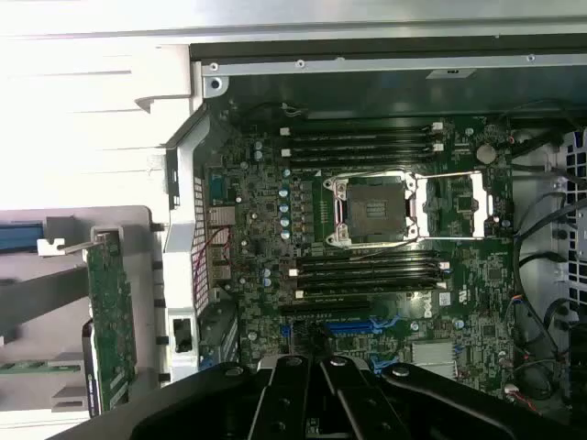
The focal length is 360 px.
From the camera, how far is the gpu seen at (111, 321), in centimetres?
31.8 cm
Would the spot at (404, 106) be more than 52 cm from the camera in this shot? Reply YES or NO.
NO
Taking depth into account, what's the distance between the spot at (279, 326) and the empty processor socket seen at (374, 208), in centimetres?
15.2 cm
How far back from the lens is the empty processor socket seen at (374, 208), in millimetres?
360 mm
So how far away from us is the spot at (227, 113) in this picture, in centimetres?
28.9 cm
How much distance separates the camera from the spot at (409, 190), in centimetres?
35.8 cm
